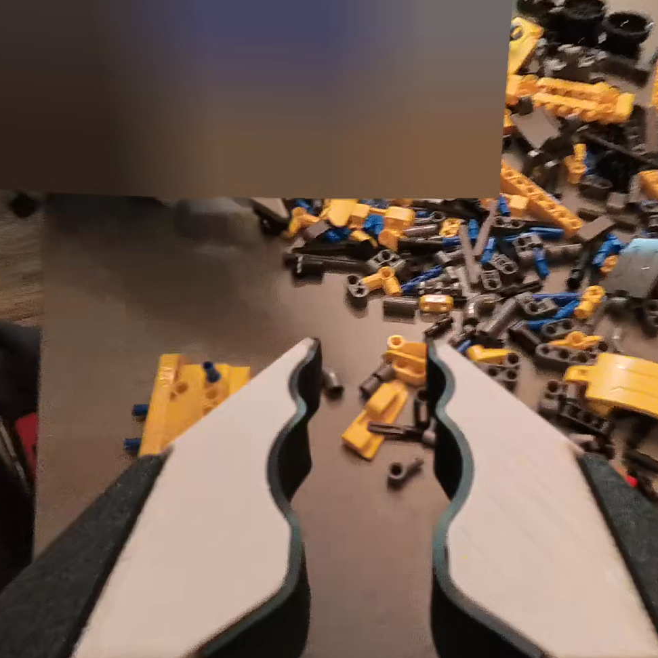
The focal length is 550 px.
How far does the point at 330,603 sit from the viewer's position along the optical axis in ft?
0.599

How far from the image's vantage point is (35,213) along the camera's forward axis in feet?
4.908

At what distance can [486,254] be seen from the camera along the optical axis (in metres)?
0.271

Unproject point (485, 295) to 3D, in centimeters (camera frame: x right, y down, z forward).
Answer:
(7.4, -1.4, 25.2)

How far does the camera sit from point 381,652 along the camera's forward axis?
0.561 ft

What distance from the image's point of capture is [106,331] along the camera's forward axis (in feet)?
0.889

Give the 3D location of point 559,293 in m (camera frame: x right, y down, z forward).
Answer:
(0.113, -0.016, 0.259)

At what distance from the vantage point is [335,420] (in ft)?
0.750

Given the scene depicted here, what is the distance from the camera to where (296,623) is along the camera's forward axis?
0.227 feet

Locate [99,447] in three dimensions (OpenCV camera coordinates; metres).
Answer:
(-0.093, 0.051, 0.232)

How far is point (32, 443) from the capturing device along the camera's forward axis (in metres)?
0.319

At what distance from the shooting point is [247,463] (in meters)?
0.093
